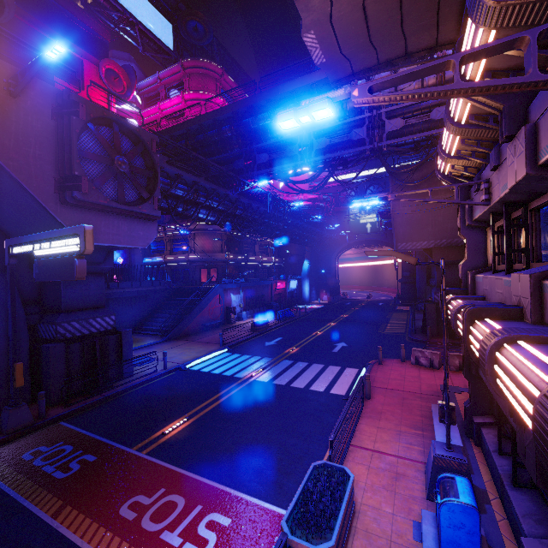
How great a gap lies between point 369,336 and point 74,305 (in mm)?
21794

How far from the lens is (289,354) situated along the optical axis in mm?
19766

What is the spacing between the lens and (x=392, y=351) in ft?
64.2

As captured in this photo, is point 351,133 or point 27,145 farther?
point 351,133

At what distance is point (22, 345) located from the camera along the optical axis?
12.3 metres

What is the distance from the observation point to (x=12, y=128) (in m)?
9.64

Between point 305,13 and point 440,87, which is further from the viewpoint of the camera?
point 305,13

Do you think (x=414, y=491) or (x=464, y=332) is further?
(x=414, y=491)

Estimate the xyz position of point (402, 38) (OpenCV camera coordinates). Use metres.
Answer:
(3.91, -7.20, 8.36)

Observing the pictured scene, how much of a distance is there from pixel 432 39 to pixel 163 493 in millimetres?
15267

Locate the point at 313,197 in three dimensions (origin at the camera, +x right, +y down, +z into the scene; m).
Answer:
(7.69, -14.80, 52.91)

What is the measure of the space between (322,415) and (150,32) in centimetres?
5260

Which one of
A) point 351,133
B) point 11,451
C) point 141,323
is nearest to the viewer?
point 11,451

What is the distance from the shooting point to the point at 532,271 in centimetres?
429

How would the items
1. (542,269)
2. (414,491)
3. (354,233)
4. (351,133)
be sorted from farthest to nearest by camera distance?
(354,233) → (351,133) → (414,491) → (542,269)

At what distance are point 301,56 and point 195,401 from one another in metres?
85.3

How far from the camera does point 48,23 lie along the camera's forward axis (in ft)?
95.0

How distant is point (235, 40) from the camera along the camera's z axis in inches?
2857

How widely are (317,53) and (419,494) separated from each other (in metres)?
12.9

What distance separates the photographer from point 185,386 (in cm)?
1448

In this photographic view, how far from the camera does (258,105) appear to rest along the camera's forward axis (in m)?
21.0

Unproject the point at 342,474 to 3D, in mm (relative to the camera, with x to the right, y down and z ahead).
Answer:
(1654, 4818, 6574)

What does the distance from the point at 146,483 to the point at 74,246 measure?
728 cm
